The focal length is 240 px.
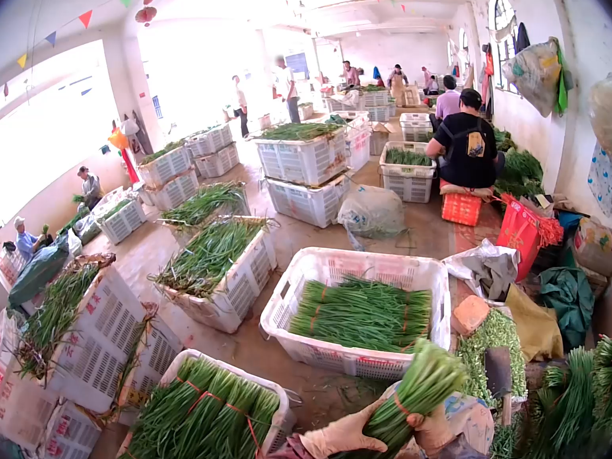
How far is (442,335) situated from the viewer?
0.678 meters

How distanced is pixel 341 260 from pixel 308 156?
761 millimetres

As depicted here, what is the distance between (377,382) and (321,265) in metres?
0.625

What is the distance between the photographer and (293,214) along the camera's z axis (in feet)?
6.615

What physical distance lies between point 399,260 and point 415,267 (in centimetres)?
9.1

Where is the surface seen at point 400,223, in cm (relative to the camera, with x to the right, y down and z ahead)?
(69.2, -4.2, 170.2)

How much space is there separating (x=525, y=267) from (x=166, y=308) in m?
2.381

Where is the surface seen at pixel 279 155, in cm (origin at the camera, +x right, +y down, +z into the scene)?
(-19.6, -54.3, 173.6)

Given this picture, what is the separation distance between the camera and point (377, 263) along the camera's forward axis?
3.459 feet

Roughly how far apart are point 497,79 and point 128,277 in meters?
5.886

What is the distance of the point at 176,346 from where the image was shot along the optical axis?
3.534ft

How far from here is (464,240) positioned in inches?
59.70

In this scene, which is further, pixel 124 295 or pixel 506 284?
pixel 506 284

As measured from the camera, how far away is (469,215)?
1.599 meters

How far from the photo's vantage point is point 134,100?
3064 millimetres

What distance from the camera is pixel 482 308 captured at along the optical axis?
718 millimetres

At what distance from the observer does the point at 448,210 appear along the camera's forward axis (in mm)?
1684

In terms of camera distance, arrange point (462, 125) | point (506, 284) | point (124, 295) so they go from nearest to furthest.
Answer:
point (124, 295), point (506, 284), point (462, 125)

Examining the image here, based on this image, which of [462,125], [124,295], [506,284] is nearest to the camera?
[124,295]

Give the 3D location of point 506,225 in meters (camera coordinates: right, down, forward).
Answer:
(1.234, -0.028, 1.125)

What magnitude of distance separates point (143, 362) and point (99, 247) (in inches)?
109.06

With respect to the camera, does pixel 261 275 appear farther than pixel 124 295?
Yes
